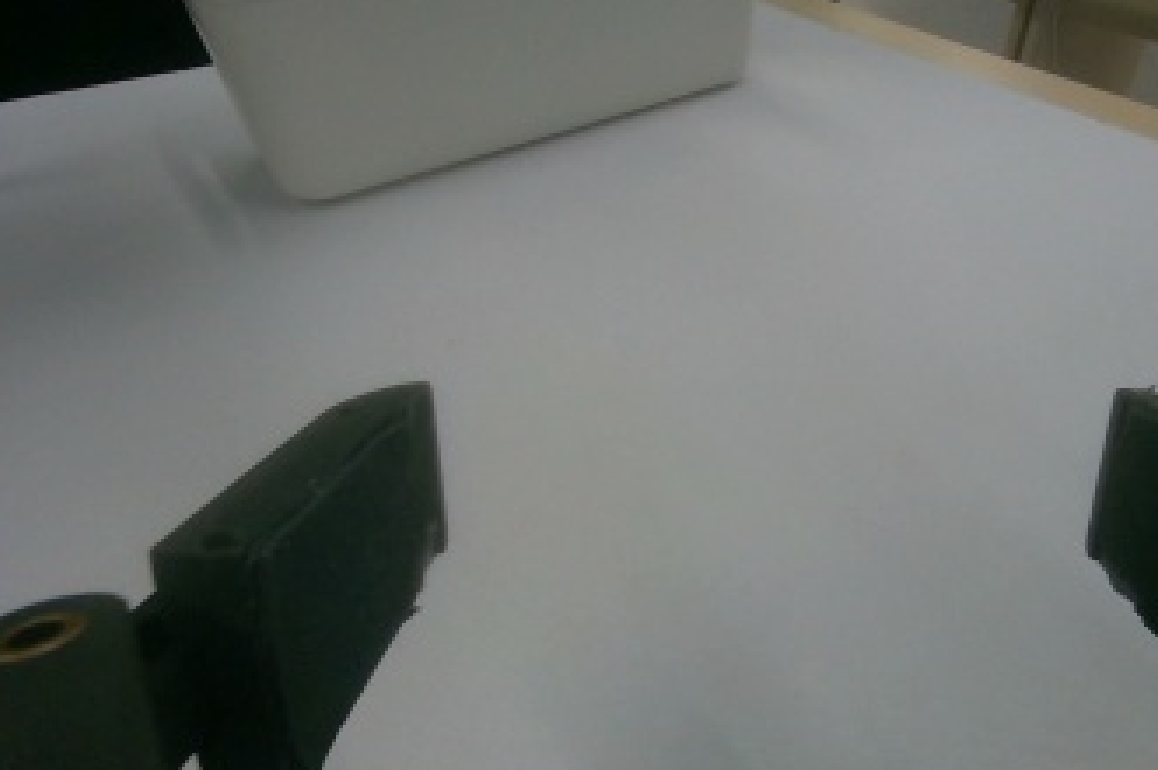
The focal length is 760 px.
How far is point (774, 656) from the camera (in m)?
0.186
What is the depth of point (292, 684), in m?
0.061
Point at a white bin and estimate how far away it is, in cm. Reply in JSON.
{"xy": [411, 57], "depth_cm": 32.4}
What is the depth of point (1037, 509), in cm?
21.9
